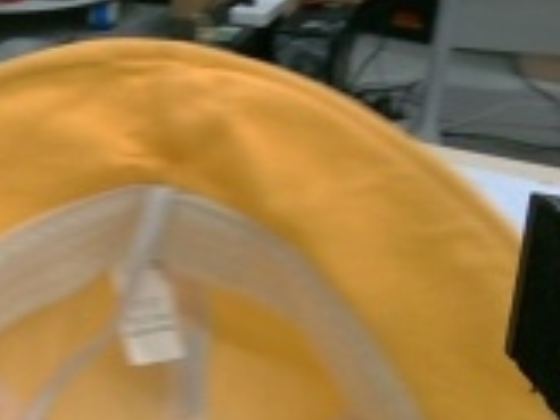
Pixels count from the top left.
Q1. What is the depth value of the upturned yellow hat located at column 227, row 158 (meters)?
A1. 0.204

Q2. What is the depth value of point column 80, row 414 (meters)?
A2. 0.226

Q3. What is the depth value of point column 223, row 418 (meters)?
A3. 0.231

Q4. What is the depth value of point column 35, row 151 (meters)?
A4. 0.200

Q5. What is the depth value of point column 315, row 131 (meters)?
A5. 0.202

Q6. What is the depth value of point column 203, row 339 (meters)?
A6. 0.238

